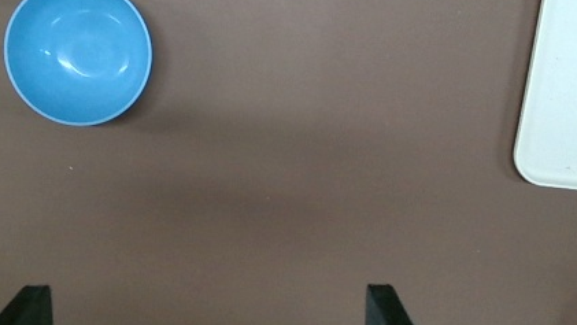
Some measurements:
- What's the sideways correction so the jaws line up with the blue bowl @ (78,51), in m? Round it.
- About 0.15 m left.
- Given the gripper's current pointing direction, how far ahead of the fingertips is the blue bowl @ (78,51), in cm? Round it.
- I'd say 37 cm.
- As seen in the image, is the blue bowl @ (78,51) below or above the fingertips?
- The blue bowl @ (78,51) appears above the fingertips in the image.
